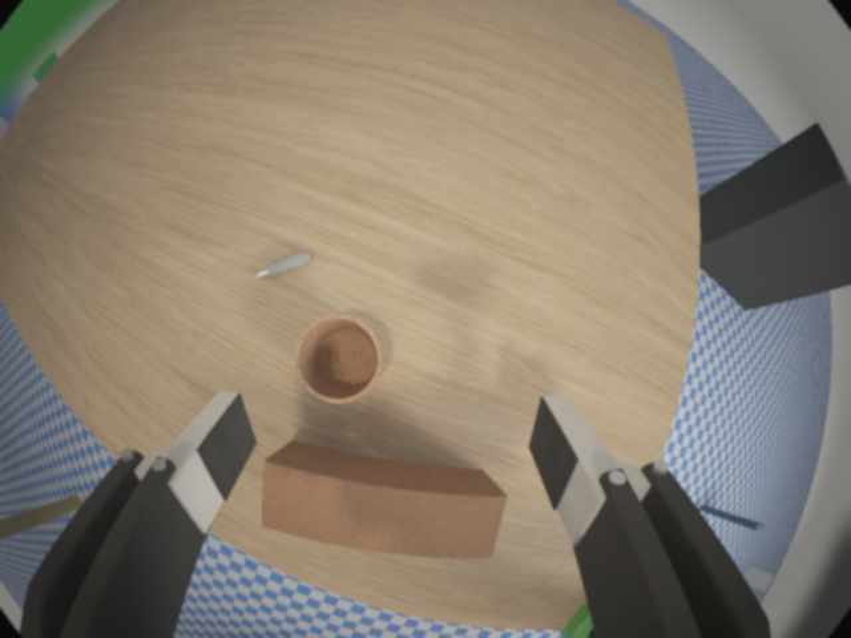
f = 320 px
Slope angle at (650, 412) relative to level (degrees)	0
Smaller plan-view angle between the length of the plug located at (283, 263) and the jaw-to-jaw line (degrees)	21
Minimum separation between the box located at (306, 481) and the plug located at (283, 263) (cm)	11.8
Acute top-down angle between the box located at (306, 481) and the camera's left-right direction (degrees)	9
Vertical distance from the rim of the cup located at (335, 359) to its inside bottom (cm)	3.7
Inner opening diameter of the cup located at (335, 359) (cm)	4.7
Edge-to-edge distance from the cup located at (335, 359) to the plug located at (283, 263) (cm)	5.1
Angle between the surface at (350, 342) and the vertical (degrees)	90
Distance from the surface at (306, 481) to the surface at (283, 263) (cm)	14.6
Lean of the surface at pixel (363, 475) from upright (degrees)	0
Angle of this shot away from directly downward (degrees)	10
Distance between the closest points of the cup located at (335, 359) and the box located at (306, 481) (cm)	3.9
